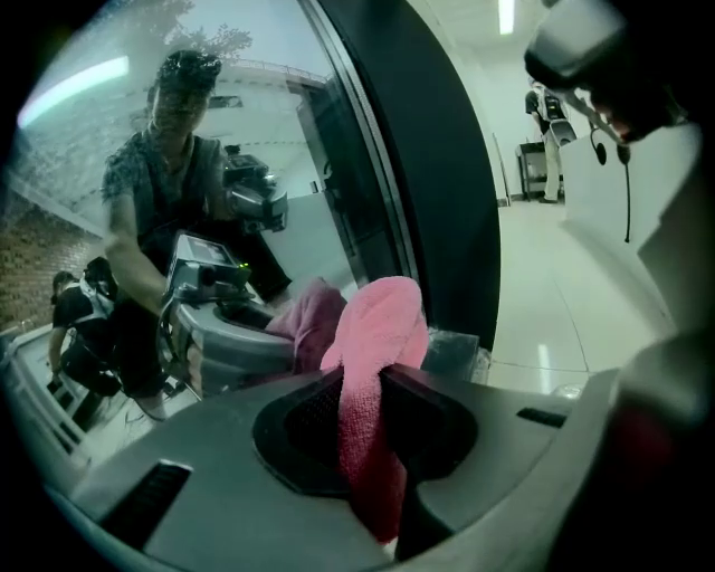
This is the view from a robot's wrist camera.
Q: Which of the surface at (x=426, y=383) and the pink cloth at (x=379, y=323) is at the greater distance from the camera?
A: I'd go with the pink cloth at (x=379, y=323).
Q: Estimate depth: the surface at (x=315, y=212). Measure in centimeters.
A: Roughly 90.2 cm.
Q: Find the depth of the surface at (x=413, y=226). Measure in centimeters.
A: 17.9 cm.
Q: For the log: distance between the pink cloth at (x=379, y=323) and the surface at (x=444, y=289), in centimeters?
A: approx 13.2 cm
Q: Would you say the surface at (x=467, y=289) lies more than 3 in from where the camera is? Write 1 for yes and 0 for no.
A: 1
